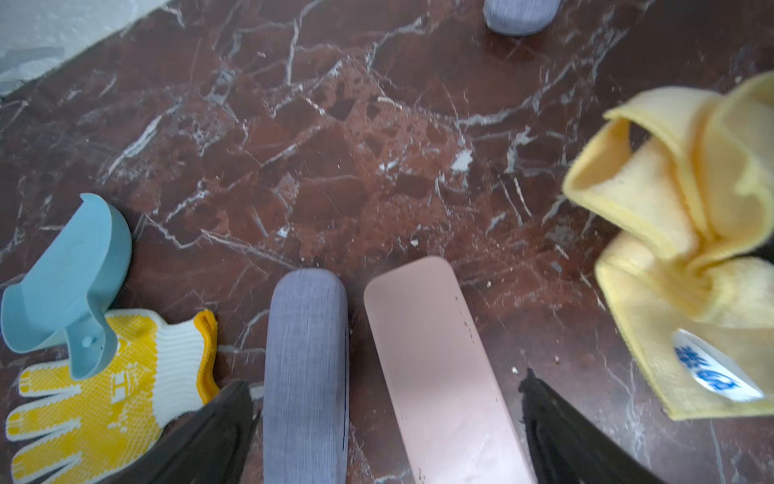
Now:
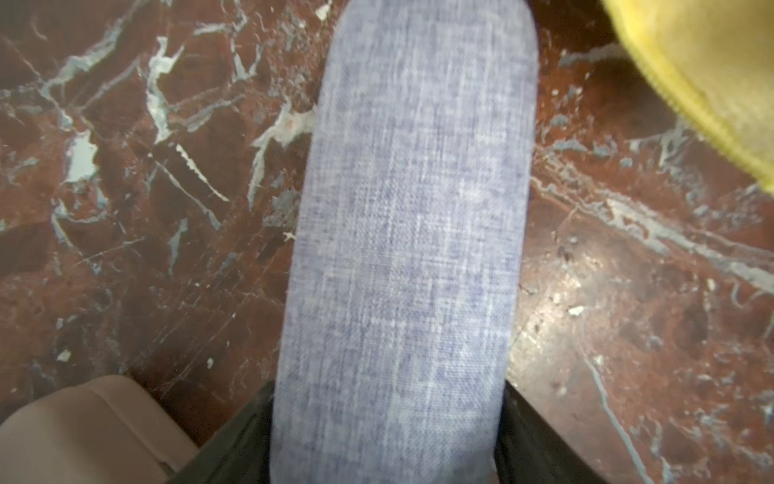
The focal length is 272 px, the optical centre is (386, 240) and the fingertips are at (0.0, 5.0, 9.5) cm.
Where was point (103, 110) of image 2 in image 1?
[483, 145]
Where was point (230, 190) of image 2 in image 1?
[534, 212]
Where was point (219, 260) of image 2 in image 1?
[514, 239]
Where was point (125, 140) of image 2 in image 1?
[488, 163]
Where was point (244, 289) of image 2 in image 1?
[522, 259]
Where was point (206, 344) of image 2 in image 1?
[490, 274]
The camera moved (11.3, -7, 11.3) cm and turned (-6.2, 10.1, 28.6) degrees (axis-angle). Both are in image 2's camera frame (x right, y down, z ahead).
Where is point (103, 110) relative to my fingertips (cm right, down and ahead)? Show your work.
Match in image 1: (483, 145)
Lens distortion: small
With the camera's turn undone = (483, 145) rotated by (6.2, -10.1, -28.6) degrees = (372, 91)
Parallax in x = 372 − 103 = 269 px
Pixels from centre = 372 − 386 = -14 px
Depth = (focal length × move right − pixels from centre × move ahead) ÷ parallax = (272 × 11.3 − (-14) × 11.3) ÷ 269 = (3073.6 − (-158.2)) ÷ 269 = 3231.8 ÷ 269 = 12.0 cm
Right of the camera ≈ -12.5 cm
Down from the camera ≈ -5.4 cm
From the fingertips = (right, down, depth) − fingertips = (-12.5, -5.4, 12.0) − (0.0, 5.0, 9.5) = (-12.5, -10.4, 2.5) cm
Between the fingers? no
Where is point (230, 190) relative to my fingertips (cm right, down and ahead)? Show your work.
Match in image 1: (534, 212)
Lens distortion: small
With the camera's turn undone = (534, 212) rotated by (6.2, -10.1, -28.6) degrees = (445, 132)
Parallax in x = 445 − 230 = 215 px
Pixels from centre = 445 − 386 = 59 px
Depth = (focal length × move right − pixels from centre × move ahead) ÷ parallax = (272 × 11.3 − 59 × 11.3) ÷ 215 = (3073.6 − 666.7) ÷ 215 = 2406.9 ÷ 215 = 11.2 cm
Right of the camera ≈ -6.4 cm
Down from the camera ≈ -1.9 cm
From the fingertips = (right, down, depth) − fingertips = (-6.4, -1.9, 11.2) − (0.0, 5.0, 9.5) = (-6.4, -6.9, 1.7) cm
Between the fingers? no
